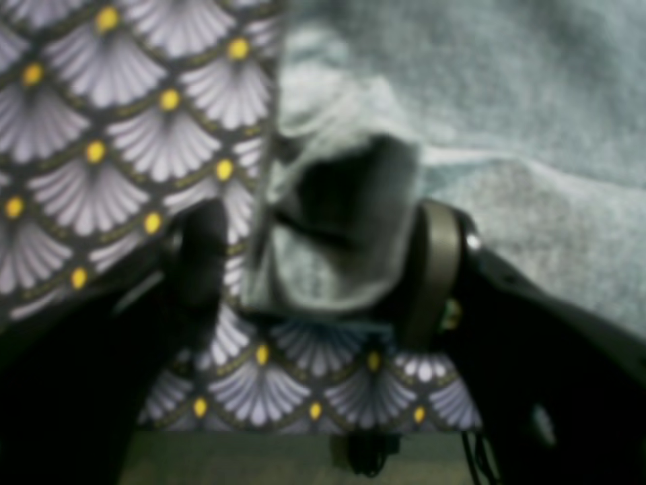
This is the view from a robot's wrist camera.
which of the point at (142, 119) and the point at (588, 340) does the camera see from farther away
point at (142, 119)
Straight-line distance, the point at (233, 57) to the point at (142, 119)? [centimetres] Digits only.
3.3
Determine whether the point at (243, 176) is located at a distance greater than 7 cm from the camera.
yes
Estimate the true distance between the point at (243, 176) and the point at (613, 29). [centimetres] Digits only.
11.9
Checking: how far is the point at (603, 38) from my camera right now? [centimetres] Digits only.
11.1
what is distance of the point at (613, 29) to the camera
[centimetres] Digits only.
11.1
depth of the point at (531, 235)
[centimetres] Digits only.
10.6
Estimate, in the real 3D scene, the distance from the point at (588, 340) to the point at (603, 38). [centimetres] Digits only.
10.1
